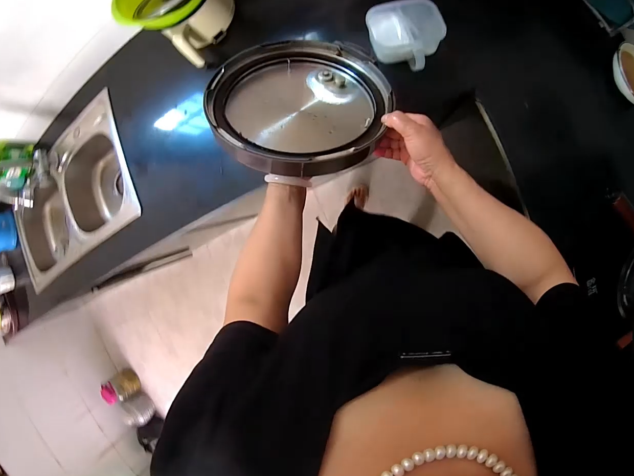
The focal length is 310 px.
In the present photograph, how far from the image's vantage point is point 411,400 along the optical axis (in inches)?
6.83

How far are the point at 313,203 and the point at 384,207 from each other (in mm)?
293

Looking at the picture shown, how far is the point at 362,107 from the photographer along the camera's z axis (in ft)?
1.43

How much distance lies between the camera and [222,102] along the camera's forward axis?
403 mm

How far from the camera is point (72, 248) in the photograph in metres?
0.74

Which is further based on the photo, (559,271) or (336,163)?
(336,163)

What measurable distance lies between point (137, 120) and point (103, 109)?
15.6 cm

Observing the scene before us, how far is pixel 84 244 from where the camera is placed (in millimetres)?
719

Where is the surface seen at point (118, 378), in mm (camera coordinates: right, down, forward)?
(-1240, 899, 1545)

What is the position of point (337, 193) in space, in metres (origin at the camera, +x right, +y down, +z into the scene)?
(0.087, -0.187, 1.300)

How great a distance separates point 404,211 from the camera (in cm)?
126.9

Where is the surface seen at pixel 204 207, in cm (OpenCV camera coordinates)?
(-24.4, -6.5, 65.0)

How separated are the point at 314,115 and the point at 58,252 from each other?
112.2 cm

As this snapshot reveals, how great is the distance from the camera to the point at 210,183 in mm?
627

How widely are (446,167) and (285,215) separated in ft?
0.72

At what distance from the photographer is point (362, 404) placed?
6.95 inches

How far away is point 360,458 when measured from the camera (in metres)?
0.15

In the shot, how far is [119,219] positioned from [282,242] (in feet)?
1.80

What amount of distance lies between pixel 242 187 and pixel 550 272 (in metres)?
0.55
